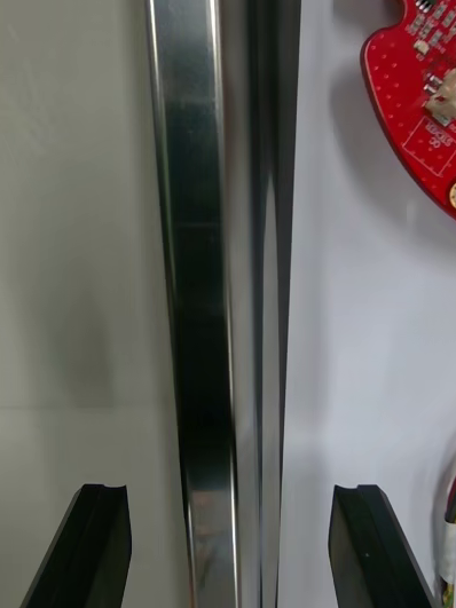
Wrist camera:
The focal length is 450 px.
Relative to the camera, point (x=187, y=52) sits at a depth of 62 mm.
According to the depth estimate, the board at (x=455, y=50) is 77 mm from the camera.
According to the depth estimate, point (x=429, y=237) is 103 mm from the camera.
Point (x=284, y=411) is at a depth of 120 mm.
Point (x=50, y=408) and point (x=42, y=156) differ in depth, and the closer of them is point (x=42, y=156).
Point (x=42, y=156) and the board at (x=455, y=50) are 86 mm apart.
